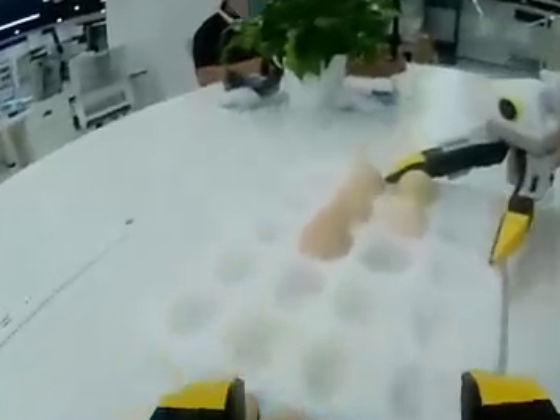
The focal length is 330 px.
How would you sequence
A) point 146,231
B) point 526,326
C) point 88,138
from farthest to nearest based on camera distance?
point 88,138
point 146,231
point 526,326

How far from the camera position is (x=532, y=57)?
3.893 metres

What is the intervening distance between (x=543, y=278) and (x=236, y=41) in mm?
740

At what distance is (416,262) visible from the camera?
9.36 inches

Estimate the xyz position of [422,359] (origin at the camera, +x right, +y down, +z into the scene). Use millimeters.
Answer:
(80, 88, 166)

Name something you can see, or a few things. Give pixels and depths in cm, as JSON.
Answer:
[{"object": "counter", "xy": [66, 249], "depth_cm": 35.4}]

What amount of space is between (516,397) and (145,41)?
3676 mm

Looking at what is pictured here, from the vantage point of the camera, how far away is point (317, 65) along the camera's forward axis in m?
0.628

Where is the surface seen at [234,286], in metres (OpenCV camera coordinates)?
(-0.034, 0.055, 0.237)

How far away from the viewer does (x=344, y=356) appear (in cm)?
17.7

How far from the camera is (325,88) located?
27.62 inches

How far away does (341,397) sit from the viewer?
0.503ft

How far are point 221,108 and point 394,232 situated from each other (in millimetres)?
682

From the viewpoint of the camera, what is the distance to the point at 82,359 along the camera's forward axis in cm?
22.0

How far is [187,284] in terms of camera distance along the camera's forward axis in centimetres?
24.3

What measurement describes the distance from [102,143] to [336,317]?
0.736 meters

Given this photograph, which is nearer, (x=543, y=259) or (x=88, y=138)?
(x=543, y=259)

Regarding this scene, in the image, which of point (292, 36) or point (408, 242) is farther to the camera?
point (292, 36)
